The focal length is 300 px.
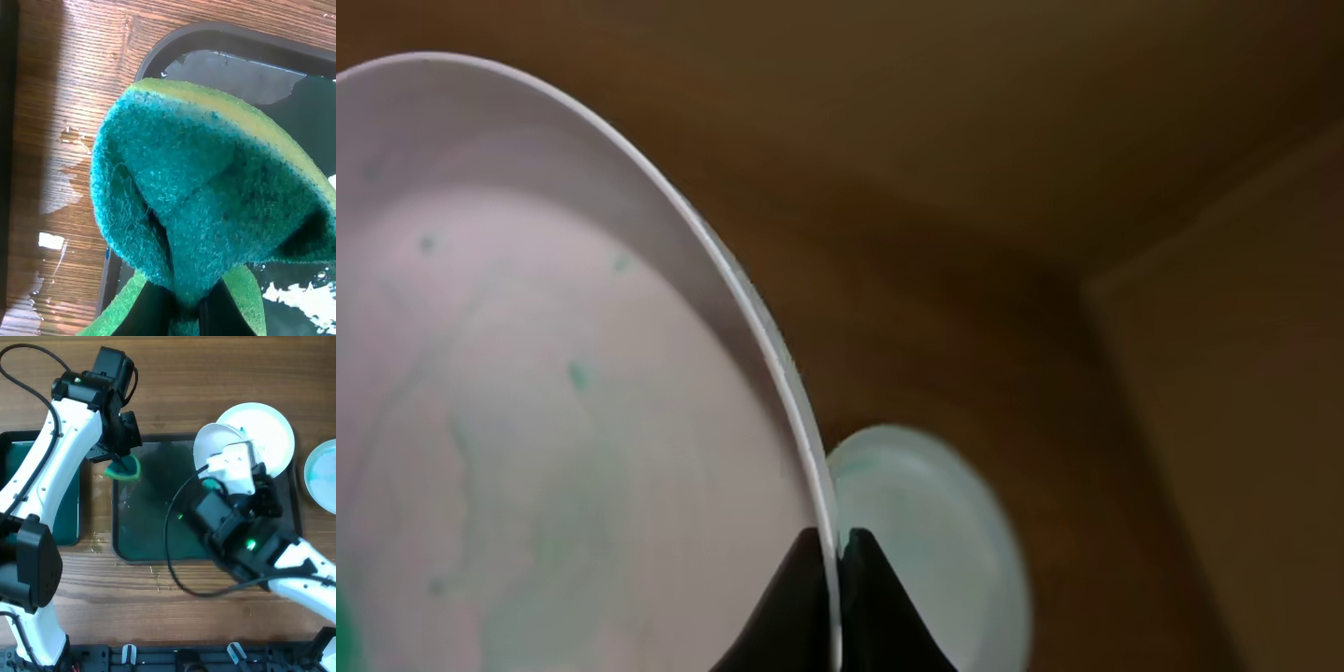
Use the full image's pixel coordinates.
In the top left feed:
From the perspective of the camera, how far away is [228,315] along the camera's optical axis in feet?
0.199

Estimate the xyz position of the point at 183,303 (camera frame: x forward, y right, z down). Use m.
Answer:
(0.079, 0.004, 0.036)

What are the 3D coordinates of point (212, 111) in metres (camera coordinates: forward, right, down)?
(0.067, 0.010, -0.012)

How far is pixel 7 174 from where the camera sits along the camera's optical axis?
0.210 m

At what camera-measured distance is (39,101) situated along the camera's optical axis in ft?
0.664

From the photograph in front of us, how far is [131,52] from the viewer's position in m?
0.195

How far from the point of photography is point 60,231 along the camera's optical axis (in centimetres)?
23.0

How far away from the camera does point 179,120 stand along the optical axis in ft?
0.221

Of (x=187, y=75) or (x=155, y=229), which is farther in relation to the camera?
(x=187, y=75)

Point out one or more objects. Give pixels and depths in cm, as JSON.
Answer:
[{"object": "sponge", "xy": [205, 195], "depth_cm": 7.4}]

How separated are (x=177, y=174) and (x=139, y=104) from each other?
0.062 ft

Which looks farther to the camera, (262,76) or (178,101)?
(262,76)

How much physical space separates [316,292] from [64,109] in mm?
251

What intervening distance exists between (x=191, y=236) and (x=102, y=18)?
0.537 feet

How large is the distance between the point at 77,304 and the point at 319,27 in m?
0.274

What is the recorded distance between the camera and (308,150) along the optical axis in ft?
0.707

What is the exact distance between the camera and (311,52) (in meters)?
0.191

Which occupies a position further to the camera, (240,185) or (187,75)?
(187,75)
